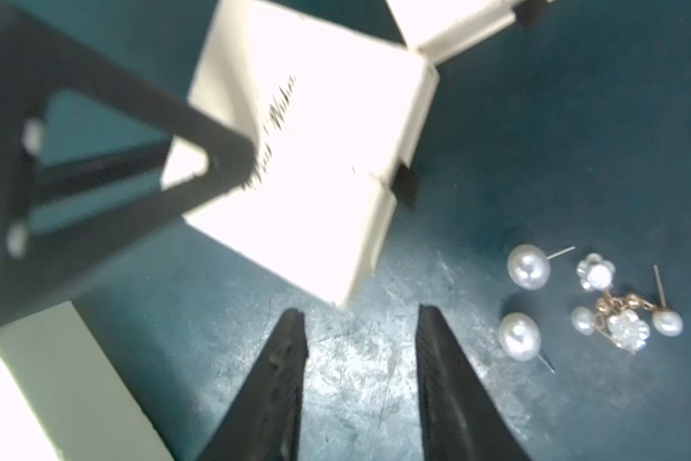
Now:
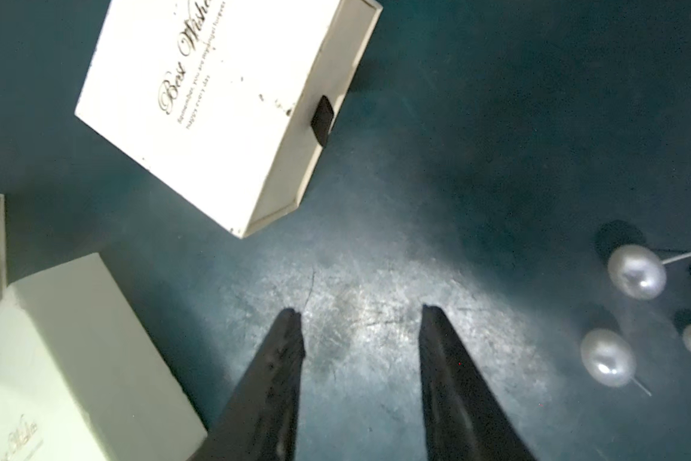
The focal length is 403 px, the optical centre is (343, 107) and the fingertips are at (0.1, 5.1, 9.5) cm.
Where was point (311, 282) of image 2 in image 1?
[269, 307]
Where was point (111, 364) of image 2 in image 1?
[85, 406]
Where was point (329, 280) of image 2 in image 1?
[284, 304]
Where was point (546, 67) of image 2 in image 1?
[451, 111]
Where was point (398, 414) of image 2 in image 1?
[350, 421]
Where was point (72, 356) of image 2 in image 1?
[47, 401]
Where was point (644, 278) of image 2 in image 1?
[533, 271]
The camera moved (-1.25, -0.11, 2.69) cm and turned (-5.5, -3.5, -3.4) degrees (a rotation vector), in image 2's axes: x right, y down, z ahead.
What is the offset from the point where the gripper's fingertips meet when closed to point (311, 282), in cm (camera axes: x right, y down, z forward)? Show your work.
In image 1: (269, 307)
Lens distortion: small
Corrected for the turn = (269, 307) rotated by (5.5, 3.5, 3.4) degrees = (287, 255)
Shift in y = 255 - 282 = -27 px
Pixels from centre = 255 - 107 = 148 px
Depth = (focal length * move down - pixels from centre * move ahead) / shift = (403 * (-0.11) - 148 * 2.69) / (-27) = (-44.33 - 398.12) / (-27) = -442.45 / (-27) = 16.4 cm
Right of the camera: about -1.3 cm
Down from the camera: about 6.7 cm
From the fingertips = (right, down, depth) - fingertips = (-1.3, 6.7, 16.4) - (0.1, 5.1, 9.5) = (-1.4, 1.6, 6.9) cm
Between the fingers? no
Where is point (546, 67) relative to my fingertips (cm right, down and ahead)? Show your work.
In image 1: (451, 111)
Lens distortion: small
Corrected for the turn = (451, 111) rotated by (5.5, 3.5, 3.4) degrees = (479, 79)
Shift in x = 479 - 546 = -67 px
Pixels from centre = 479 - 343 = 136 px
Depth = (focal length * move right - pixels from centre * move ahead) / shift = (403 * (-1.25) - 136 * 2.69) / (-67) = (-503.75 - 365.84) / (-67) = -869.59 / (-67) = 13.0 cm
Right of the camera = (x - centre x) * depth / focal length = (546 - 343) * 13.0 / 403 = 6.5 cm
Down from the camera = (y - centre y) * depth / focal length = (67 - 107) * 13.0 / 403 = -1.3 cm
From the fingertips = (right, down, depth) - fingertips = (6.5, -1.3, 13.0) - (0.1, 5.1, 9.5) = (6.4, -6.4, 3.5) cm
Between the fingers? no
